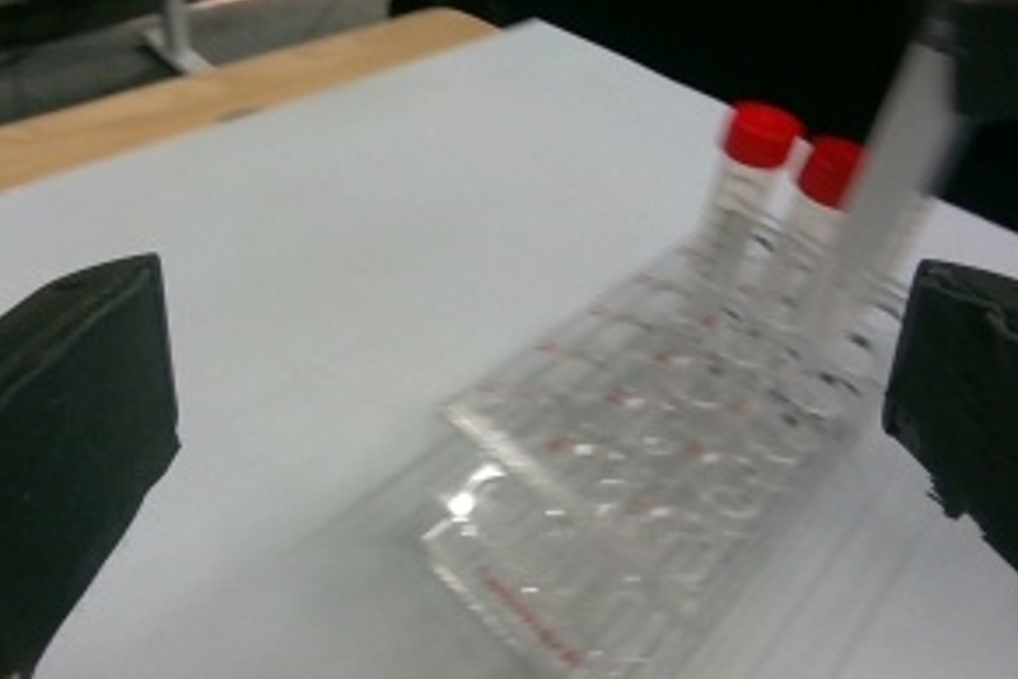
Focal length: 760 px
Is the red screw cap at (764,127)'s width under 3 centimeters? (yes/no)

yes

Estimate how far from the lens the red screw cap at (764,127) is.

~21.5 centimeters

